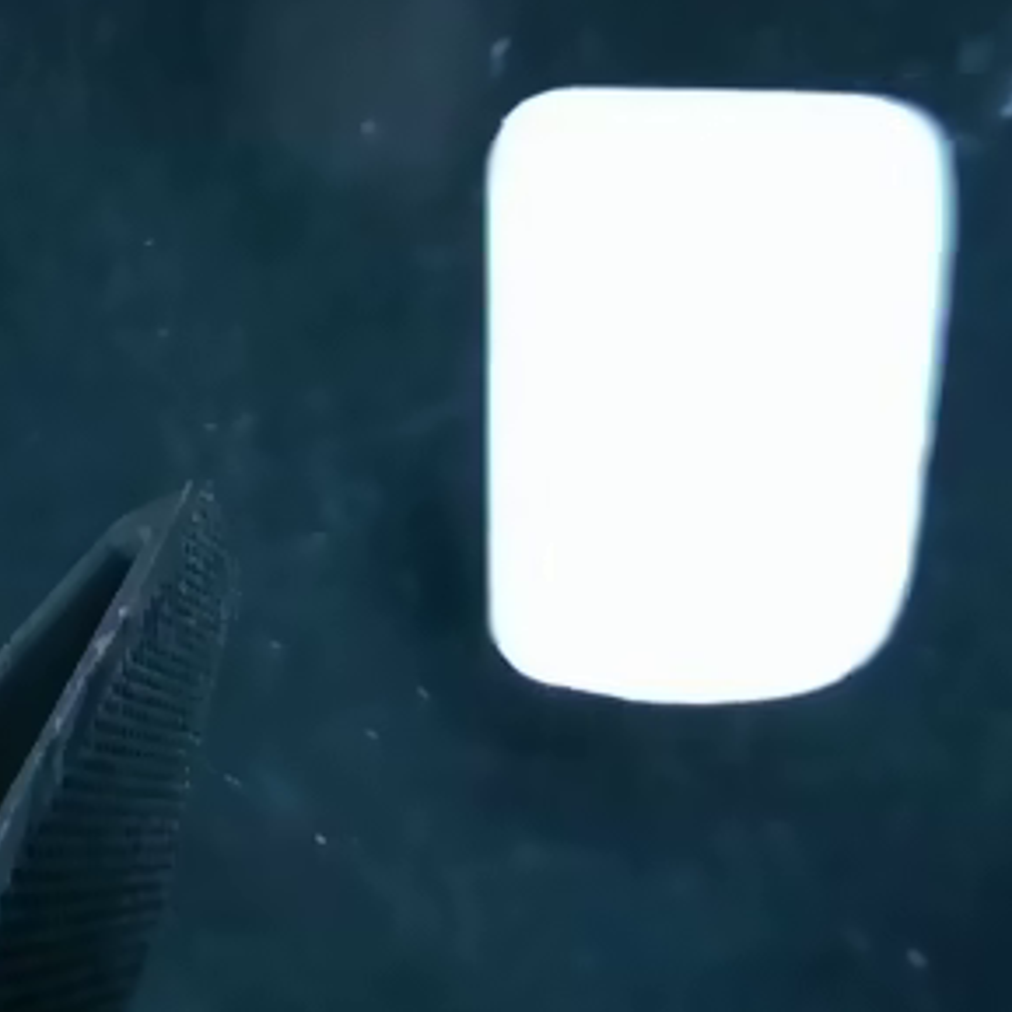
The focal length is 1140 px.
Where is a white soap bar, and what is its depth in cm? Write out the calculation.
Pixel: (716, 218)
Edge pixels: (721, 92), (721, 702)
Size in pixels = 702 - 92 = 610 px
True size ≈ 8.4 cm
Depth = focal length * true size / size in pixels = 1140 * 8.4 / 610 = 15.7 cm
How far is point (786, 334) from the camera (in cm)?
15.0
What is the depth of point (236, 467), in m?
0.171
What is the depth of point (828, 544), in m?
0.161
